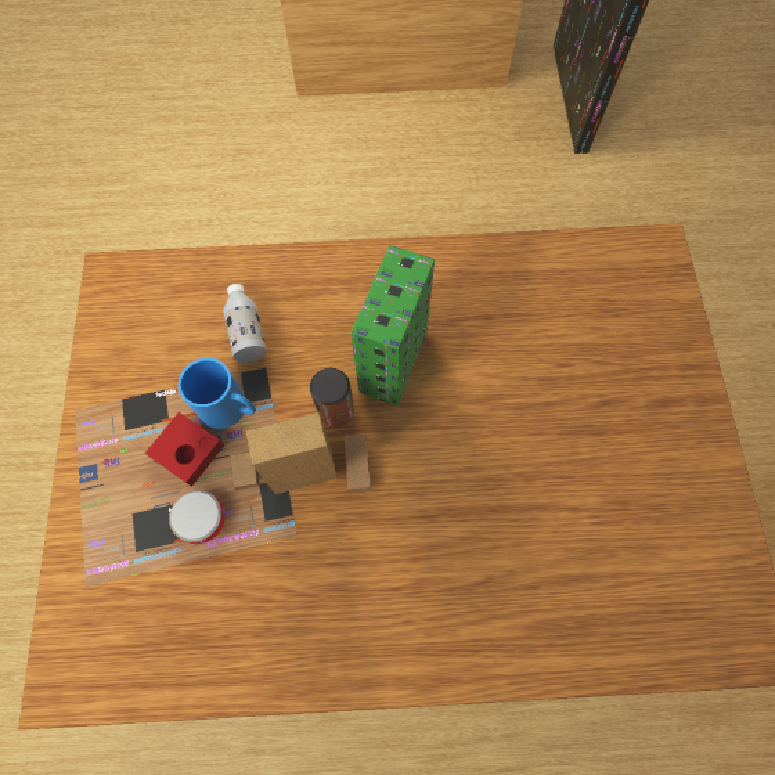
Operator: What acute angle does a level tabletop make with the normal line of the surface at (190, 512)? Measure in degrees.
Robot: 90
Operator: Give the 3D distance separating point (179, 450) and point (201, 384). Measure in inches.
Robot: 4.8
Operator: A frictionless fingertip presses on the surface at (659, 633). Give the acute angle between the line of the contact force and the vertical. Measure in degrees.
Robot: 0
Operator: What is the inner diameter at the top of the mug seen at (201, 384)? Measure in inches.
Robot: 3.1
